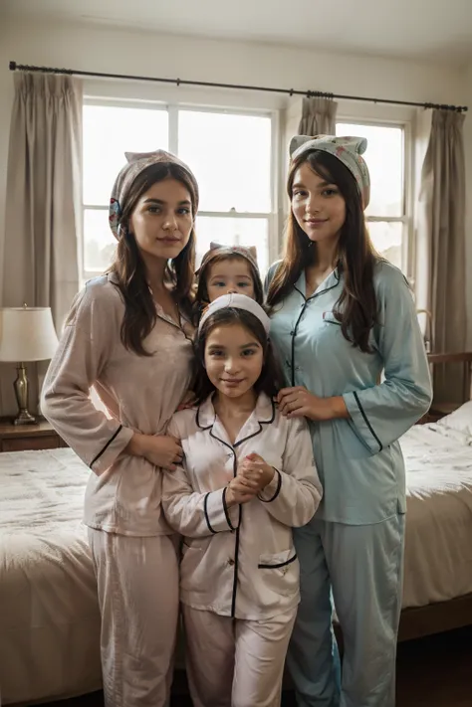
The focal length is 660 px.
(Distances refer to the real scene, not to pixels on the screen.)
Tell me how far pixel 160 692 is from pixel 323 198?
1.26m

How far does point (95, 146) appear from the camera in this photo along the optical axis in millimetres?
3883

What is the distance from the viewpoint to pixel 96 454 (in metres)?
1.52

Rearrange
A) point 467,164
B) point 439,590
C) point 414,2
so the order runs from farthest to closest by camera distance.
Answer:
point 467,164 → point 414,2 → point 439,590

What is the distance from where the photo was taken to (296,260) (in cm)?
187

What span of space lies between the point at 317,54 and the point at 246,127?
0.61 meters

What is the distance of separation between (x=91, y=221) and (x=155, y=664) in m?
2.90

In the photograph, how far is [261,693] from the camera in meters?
1.50

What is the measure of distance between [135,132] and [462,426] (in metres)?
2.49

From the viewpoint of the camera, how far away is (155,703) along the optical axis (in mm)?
1534

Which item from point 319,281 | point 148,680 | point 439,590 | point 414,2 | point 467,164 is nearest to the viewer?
point 148,680

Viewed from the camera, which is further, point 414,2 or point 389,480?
point 414,2

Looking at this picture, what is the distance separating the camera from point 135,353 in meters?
1.54

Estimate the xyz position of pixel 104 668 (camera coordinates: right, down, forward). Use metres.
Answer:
(-0.31, 0.75, 1.58)

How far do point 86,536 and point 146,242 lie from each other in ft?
2.91

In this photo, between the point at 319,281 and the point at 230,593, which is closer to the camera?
the point at 230,593

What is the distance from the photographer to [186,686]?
6.28ft

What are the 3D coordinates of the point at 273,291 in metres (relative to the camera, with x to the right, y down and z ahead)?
(0.11, -0.18, 1.90)

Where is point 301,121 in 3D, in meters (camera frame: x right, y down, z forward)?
(0.39, -1.40, 4.00)

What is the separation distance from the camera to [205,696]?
1.60m

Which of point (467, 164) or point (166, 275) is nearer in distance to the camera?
point (166, 275)

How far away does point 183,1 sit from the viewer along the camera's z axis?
3361 millimetres

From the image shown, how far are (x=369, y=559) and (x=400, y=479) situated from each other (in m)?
0.22
